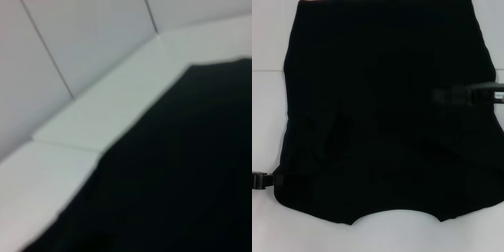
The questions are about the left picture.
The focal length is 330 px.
What is the depth value of the black shirt located at (198, 184)? No need to be exact.

16 inches

Which object has the greater depth, the white panelled wall located at (45, 48) or pixel (0, 243)?

The white panelled wall located at (45, 48)

Can you measure the black shirt located at (198, 184) to the white panelled wall located at (45, 48)? No need to be exact.

24 inches

Report the point-to-point distance between pixel (24, 76) and pixel (203, 74). No need to be exact.

18 inches

Given pixel (140, 103) and pixel (204, 10), return the one farther from the camera.

Pixel (204, 10)

